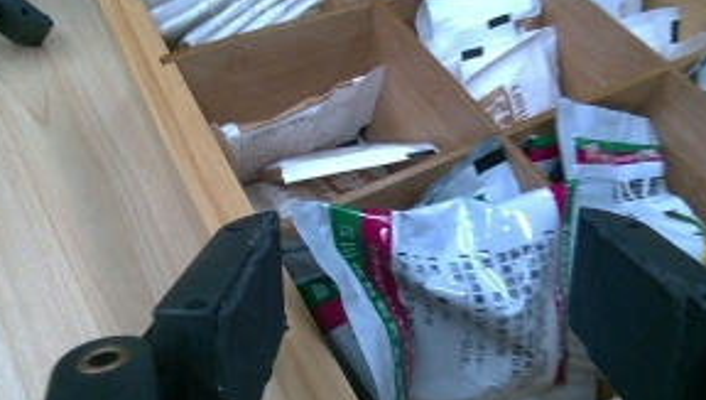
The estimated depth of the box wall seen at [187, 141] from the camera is 14.1 centimetres.
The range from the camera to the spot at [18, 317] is 19.0 centimetres.
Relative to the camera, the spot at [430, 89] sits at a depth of 16.7 centimetres.
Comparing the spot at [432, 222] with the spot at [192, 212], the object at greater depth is the spot at [192, 212].
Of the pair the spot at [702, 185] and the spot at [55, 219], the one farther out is the spot at [55, 219].
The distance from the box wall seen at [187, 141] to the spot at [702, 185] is 15.9 centimetres.
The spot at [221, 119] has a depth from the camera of 18.1 centimetres.
